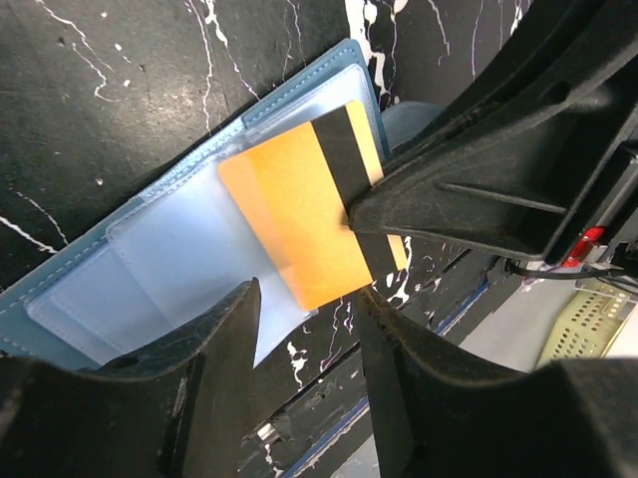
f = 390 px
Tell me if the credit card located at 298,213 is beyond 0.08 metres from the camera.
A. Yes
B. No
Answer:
A.
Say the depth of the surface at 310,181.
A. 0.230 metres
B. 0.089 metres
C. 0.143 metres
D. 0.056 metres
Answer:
C.
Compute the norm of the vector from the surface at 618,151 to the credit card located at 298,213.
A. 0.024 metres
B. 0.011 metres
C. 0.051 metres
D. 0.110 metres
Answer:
D.
